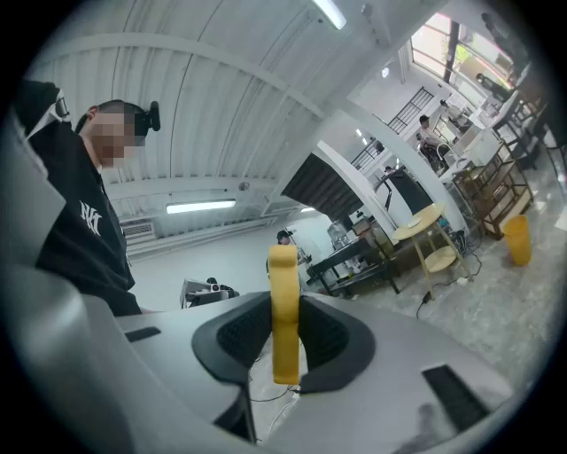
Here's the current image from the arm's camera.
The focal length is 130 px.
What depth does the camera see the spot at pixel (305,122) at, in feet?
Answer:
6.4 feet
What is the depth value of the spot at pixel (330,142), in feet?
Answer:
19.3 feet
Checking: how far is the spot at pixel (172,268) from my camera right now, in feet?
Answer:
7.5 feet
Which one is more distant from the lens: the spot at pixel (250,249) or the spot at pixel (191,225)?
Answer:
the spot at pixel (250,249)
6.8 feet: is the spot at pixel (263,259) farther than that from the camera? Return a boolean.
Answer:
true
